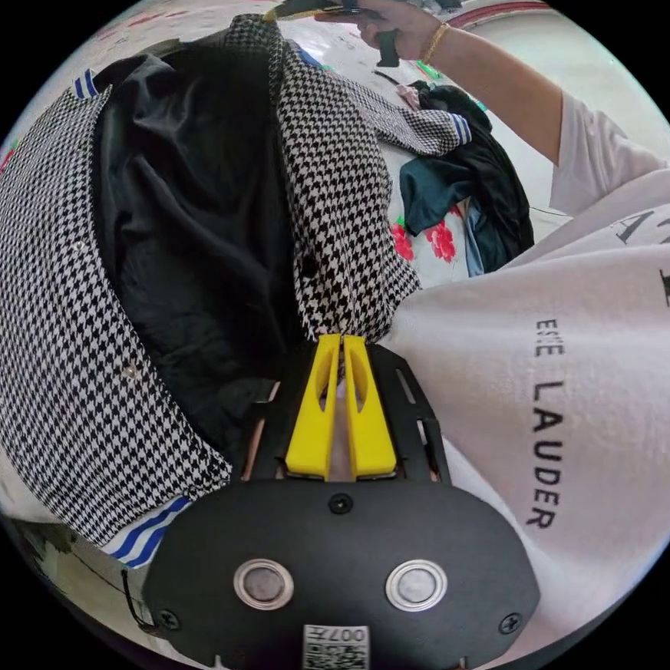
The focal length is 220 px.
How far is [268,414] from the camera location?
0.077 meters

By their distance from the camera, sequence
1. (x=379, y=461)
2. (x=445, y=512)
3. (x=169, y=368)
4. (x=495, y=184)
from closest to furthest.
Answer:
1. (x=445, y=512)
2. (x=379, y=461)
3. (x=169, y=368)
4. (x=495, y=184)

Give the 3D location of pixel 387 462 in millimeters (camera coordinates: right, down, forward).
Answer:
(16, 41, 61)

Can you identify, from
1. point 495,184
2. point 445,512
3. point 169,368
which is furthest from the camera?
point 495,184

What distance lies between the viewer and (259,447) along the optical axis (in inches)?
2.55

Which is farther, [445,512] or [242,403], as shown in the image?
[242,403]

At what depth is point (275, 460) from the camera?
0.200ft

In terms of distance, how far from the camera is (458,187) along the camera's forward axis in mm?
442

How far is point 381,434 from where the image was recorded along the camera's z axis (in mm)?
70

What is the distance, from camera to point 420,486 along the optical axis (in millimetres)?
48

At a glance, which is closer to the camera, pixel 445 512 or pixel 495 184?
pixel 445 512

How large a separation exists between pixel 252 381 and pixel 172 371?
8.4 centimetres

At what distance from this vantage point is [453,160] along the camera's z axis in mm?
419

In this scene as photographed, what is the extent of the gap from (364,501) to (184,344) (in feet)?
0.687

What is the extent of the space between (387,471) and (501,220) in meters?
0.714

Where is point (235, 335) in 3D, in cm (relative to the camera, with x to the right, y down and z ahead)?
(-10.1, 0.1, 20.9)

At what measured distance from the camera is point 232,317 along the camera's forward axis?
0.204 m

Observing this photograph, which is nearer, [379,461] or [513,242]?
[379,461]

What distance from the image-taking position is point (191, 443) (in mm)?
168

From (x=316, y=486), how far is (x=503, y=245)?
0.736 metres

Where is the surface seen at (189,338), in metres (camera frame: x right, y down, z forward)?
(-0.143, 0.003, 0.186)

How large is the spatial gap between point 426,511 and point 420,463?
1.8 cm
